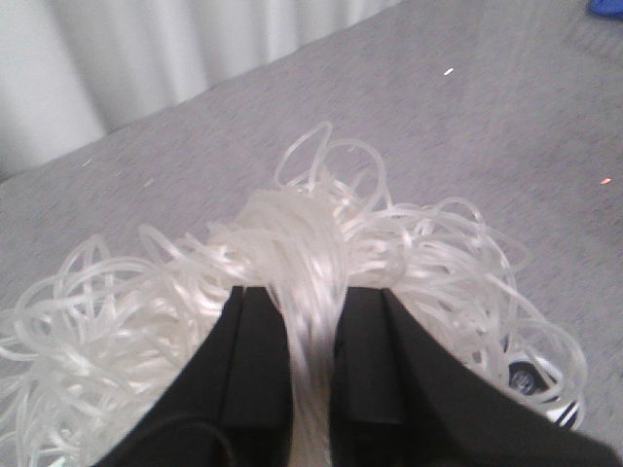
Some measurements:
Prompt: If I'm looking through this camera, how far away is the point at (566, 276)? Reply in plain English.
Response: Close to 39.5 centimetres.

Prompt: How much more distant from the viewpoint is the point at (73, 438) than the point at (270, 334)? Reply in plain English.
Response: Around 15.4 centimetres deeper.

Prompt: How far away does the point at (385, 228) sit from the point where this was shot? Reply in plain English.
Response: 16.9 centimetres or so.

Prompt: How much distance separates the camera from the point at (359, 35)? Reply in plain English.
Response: Approximately 66.5 centimetres.

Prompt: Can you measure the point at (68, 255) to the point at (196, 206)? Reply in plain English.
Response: About 11.8 centimetres, straight-line.

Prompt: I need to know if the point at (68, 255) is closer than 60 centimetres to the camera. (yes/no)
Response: Yes.

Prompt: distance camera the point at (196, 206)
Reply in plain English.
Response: 46.1 centimetres or so.

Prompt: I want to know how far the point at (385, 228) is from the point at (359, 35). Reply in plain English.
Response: Looks like 55.8 centimetres.

